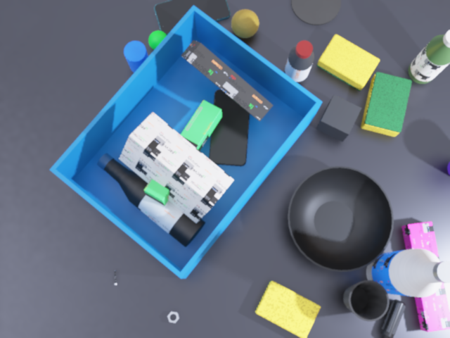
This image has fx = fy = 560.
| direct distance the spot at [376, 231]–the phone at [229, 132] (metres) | 0.339 |
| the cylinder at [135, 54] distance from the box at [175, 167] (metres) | 0.267 |
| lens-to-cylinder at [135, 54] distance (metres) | 1.075 |
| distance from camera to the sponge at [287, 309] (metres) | 1.029 |
